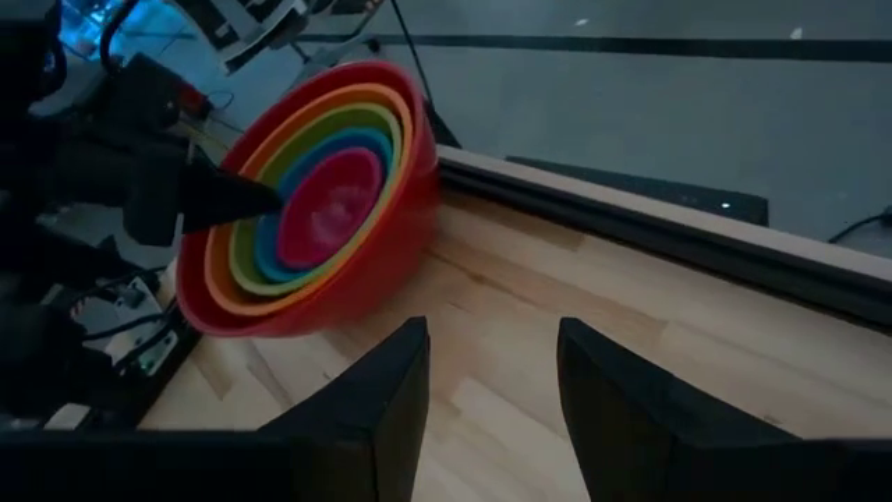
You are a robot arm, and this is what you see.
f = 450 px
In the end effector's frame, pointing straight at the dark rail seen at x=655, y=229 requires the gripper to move down.
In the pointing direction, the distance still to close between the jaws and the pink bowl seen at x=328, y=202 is 12.7 in.
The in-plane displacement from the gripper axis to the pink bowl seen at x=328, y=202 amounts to 5.0 in left and 2.0 in down.
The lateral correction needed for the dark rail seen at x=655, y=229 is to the right.
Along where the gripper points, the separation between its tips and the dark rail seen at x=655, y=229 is 7.3 in.
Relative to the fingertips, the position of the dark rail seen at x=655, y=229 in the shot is higher.
